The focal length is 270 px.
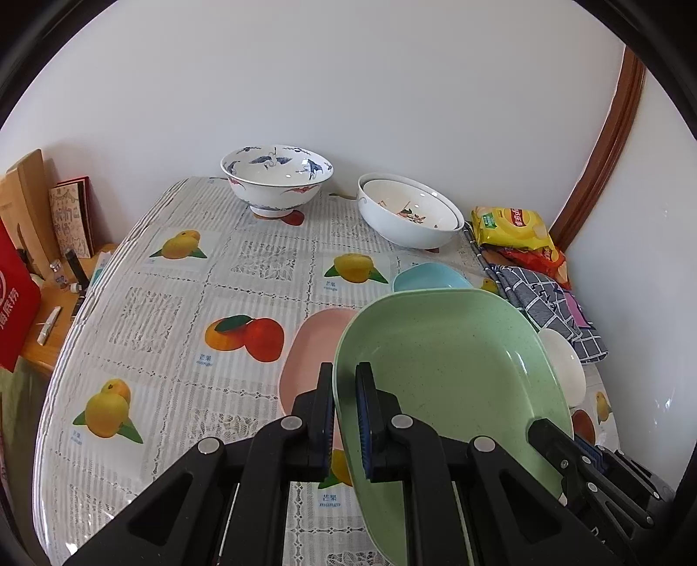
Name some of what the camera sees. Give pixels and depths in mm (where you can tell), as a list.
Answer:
- green plate (453, 370): 146 mm
- red bag (18, 296)
- blue-patterned bowl (277, 174): 439 mm
- pink plate (309, 348): 253 mm

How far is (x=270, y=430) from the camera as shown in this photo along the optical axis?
0.237ft

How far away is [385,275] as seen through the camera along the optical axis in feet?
1.193

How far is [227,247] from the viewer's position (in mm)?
334

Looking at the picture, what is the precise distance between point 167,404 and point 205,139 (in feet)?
1.552

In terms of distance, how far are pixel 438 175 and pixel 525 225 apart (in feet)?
0.700

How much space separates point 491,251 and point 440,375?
45.6 centimetres

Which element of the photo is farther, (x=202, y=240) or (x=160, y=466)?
(x=202, y=240)

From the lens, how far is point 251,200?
13.74 inches

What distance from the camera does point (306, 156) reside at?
42.6cm

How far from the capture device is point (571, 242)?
557 mm

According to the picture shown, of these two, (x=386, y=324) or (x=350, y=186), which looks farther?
(x=350, y=186)

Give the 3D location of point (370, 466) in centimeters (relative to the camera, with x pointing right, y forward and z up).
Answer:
(0.8, 6.7, -4.7)

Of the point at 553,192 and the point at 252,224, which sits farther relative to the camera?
the point at 553,192

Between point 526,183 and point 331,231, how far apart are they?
51.4cm

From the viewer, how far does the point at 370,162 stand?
1.563 feet

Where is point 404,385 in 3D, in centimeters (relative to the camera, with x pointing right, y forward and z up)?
(3.2, 13.6, -4.4)

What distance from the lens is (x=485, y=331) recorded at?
0.522ft
